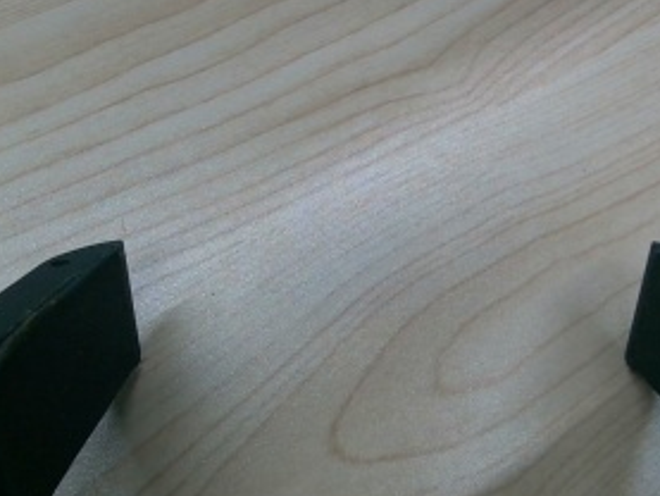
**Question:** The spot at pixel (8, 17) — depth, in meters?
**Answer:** about 0.089 meters

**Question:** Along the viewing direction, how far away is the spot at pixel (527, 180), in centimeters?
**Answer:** about 7.3 centimeters

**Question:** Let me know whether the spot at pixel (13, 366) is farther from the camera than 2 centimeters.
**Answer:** yes

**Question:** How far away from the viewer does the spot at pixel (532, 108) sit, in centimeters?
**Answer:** about 7.9 centimeters

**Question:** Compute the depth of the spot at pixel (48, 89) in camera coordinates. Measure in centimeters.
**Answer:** about 8.1 centimeters

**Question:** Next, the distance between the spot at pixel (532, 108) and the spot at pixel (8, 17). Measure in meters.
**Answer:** about 0.087 meters

